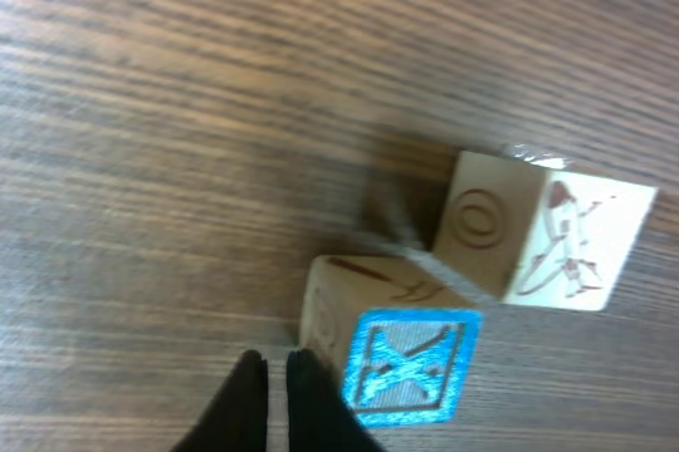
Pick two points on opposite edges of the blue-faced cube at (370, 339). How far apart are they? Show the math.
Real size ≈ 4.1 cm
Edges: (301, 325), (470, 360)
Size in pixels = √((470 - 301)² + (360 - 325)²) = 173 px
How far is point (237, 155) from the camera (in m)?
0.096
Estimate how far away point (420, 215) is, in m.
0.111
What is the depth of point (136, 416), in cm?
11.1
